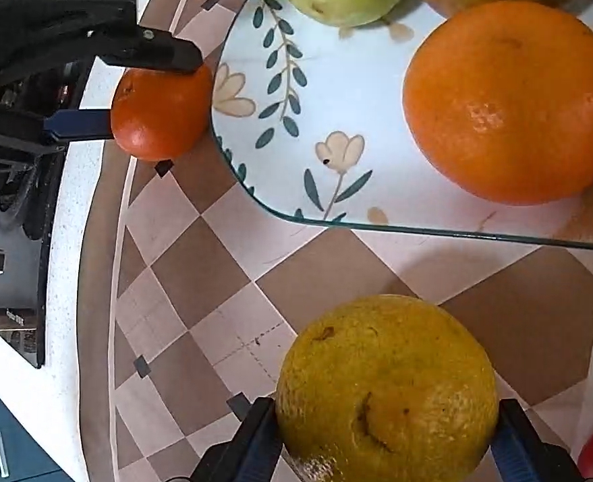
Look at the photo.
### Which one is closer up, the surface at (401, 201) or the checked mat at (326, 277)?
surface at (401, 201)

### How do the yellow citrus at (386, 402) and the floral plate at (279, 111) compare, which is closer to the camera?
yellow citrus

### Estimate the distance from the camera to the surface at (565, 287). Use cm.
11.6

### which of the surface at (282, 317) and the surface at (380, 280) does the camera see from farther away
surface at (282, 317)

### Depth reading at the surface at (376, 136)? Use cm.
15.4

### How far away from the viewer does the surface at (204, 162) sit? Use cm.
21.9

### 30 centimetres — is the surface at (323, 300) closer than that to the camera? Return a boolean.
true

